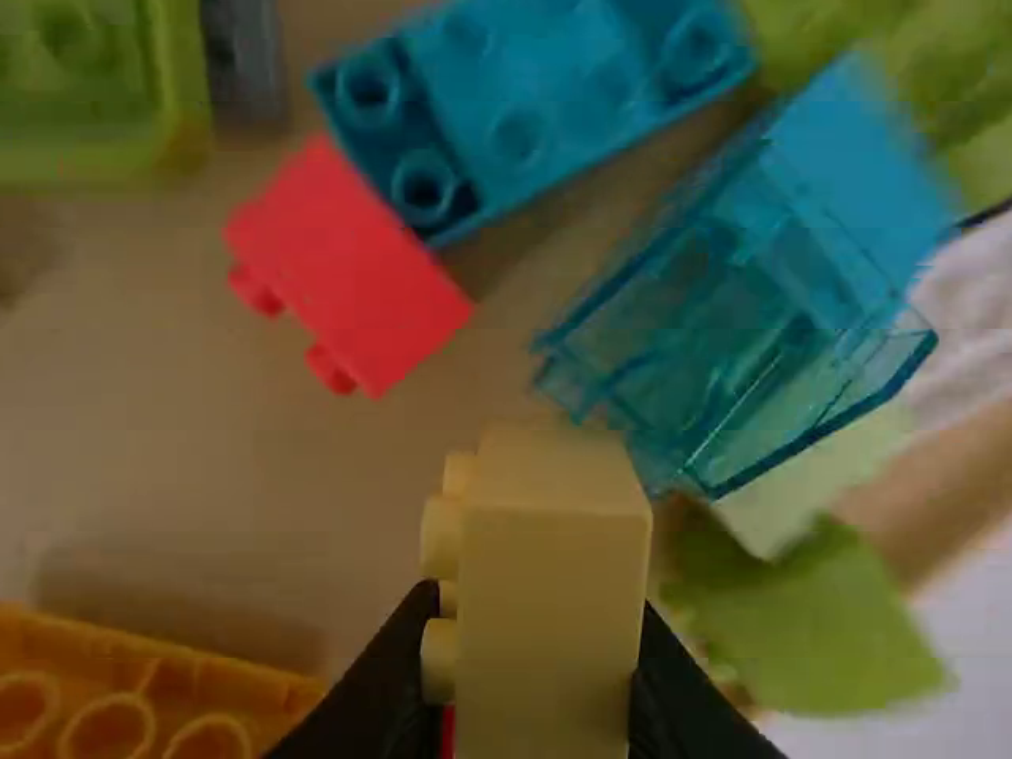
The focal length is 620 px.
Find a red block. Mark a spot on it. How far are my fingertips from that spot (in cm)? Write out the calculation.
Where the fingertips would meet: pixel (522, 609), depth ≈ 9.5 cm
Red block: pixel (356, 261), depth ≈ 7.6 cm
Ahead = object depth − fingertip depth = 7.6 − 9.5 = -1.9 cm
Right of the fingertips ≈ -2.1 cm
Down from the fingertips ≈ -5.0 cm
Straight-line distance = √(ahead² + right² + down²) = √((-1.9)² + (-2.1)² + (-5.0)²) = 5.7 cm
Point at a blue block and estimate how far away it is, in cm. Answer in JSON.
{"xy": [532, 113], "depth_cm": 8.5}
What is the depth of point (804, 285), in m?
0.08
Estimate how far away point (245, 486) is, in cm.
11.3
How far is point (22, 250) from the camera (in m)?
0.10
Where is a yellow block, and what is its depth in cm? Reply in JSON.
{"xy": [554, 585], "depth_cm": 6.1}
